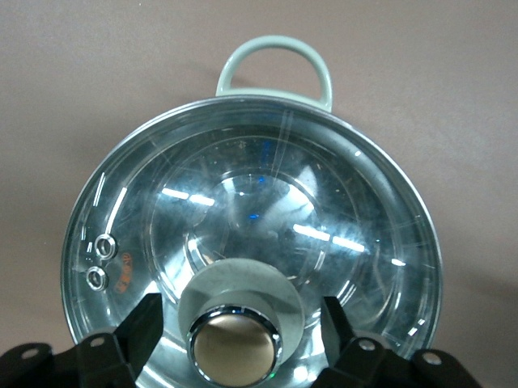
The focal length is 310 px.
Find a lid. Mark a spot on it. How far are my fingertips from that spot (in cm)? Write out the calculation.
Where the fingertips would meet: pixel (241, 315), depth ~ 16.4 cm
Lid: pixel (348, 220), depth ~ 20.9 cm
Ahead = object depth - fingertip depth = 20.9 - 16.4 = 4.5 cm
Right of the fingertips ~ 6.8 cm
Down from the fingertips ~ -4.7 cm
Straight-line distance = sqrt(ahead**2 + right**2 + down**2) = sqrt(4.5**2 + 6.8**2 + (-4.7)**2) = 9.4 cm
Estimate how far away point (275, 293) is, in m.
0.157
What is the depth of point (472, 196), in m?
0.320
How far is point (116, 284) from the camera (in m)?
0.198
